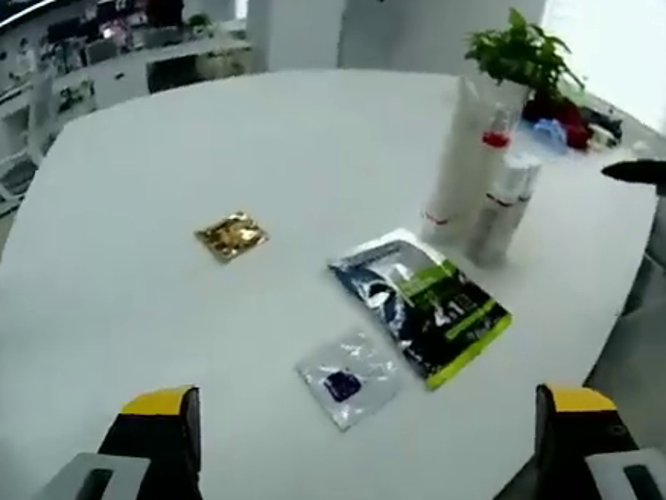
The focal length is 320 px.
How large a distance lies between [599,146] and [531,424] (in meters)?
1.189

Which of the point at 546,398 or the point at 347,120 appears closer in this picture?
the point at 546,398

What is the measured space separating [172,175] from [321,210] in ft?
0.791

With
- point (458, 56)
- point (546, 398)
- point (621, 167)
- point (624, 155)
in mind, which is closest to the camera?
point (546, 398)

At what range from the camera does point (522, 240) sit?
0.370 meters

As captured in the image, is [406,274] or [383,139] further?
[383,139]

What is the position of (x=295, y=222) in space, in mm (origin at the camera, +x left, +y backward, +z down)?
(42, -362, -31)

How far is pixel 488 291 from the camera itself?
0.301m

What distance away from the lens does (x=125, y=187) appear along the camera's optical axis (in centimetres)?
40.3

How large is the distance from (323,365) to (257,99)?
28.29 inches

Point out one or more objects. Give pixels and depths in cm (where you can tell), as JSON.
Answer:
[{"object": "gold foil sachet", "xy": [231, 236], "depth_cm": 33.6}, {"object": "green-black pouch", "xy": [423, 309], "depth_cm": 27.3}, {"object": "small clear packet", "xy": [344, 379]}]

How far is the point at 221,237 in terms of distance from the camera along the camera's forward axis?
333mm

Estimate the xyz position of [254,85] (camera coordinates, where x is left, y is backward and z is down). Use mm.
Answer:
(244, -865, -494)

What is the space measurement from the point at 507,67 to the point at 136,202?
3.238 ft

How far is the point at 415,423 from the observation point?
0.199m

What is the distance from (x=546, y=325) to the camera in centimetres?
26.6

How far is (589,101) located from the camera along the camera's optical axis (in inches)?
44.48

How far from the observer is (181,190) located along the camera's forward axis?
1.313 feet
